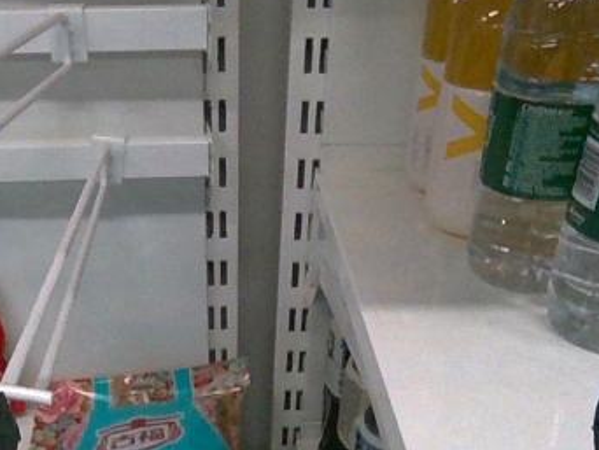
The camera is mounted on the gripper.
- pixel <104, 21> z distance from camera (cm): 48.0
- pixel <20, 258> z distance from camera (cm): 58.3
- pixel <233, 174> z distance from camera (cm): 59.4
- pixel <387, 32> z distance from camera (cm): 54.8
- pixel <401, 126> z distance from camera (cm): 58.2
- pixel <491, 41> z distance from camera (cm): 43.0
